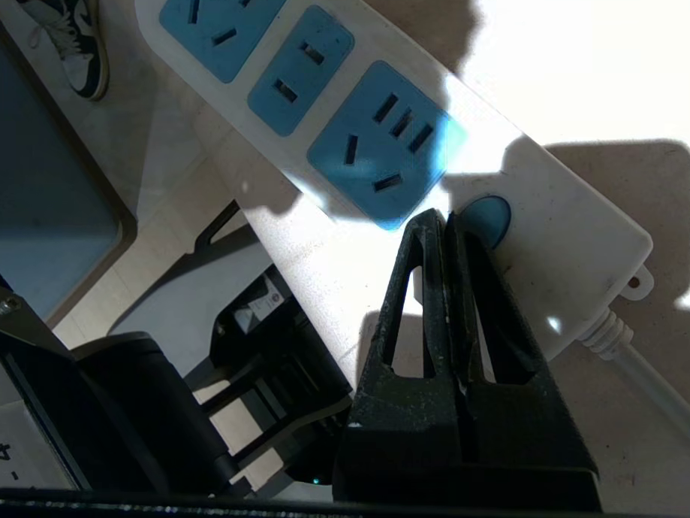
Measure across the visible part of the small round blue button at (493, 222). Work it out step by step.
Actual size ~ 1.2 cm
Opposite edges: (473, 202), (505, 233)
Apparent size = sqrt((505 - 473)**2 + (233 - 202)**2) = 45 px
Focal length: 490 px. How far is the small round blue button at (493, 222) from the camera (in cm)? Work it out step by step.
Depth = focal length * actual size / apparent size = 490 * 1.2 / 45 = 13.1 cm
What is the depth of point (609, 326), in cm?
12.8
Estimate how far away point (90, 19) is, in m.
1.166
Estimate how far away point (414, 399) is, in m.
0.081
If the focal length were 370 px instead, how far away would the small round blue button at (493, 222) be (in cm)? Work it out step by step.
Depth = focal length * actual size / apparent size = 370 * 1.2 / 45 = 9.9 cm
